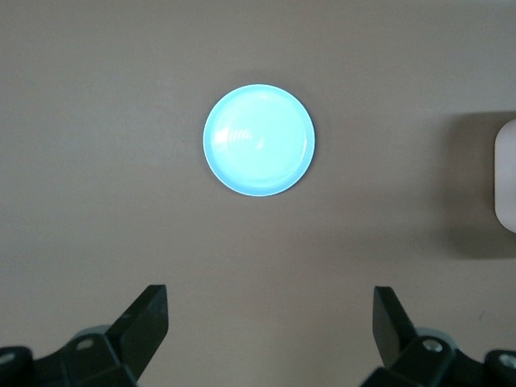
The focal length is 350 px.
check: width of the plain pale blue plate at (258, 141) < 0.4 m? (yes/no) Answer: yes
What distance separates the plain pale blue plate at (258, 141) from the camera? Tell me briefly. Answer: The depth of the plain pale blue plate at (258, 141) is 59.7 cm.
